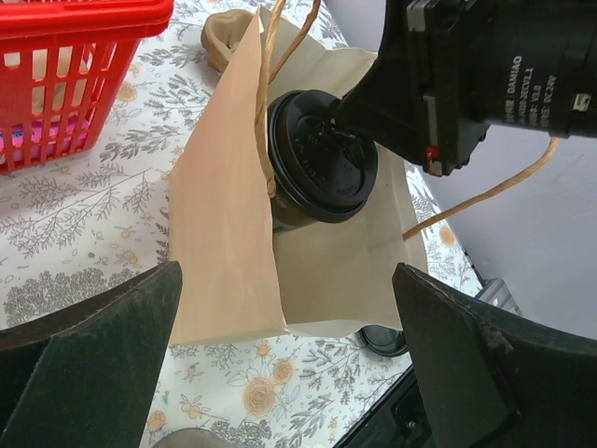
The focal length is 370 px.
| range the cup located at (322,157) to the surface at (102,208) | 11.6in |
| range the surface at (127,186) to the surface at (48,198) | 3.2in |
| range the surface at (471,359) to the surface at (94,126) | 15.1in |
